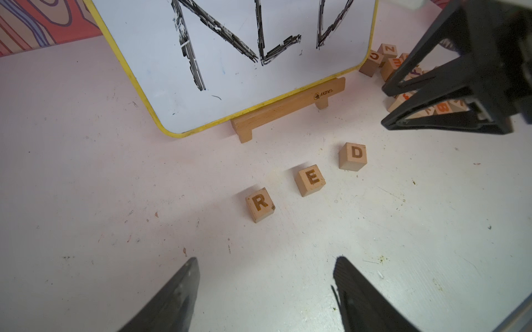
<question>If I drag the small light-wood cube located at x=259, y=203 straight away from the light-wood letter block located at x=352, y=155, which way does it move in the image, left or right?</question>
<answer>left</answer>
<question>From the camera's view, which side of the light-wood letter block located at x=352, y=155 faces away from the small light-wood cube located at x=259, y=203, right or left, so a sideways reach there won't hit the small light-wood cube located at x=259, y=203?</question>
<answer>right</answer>
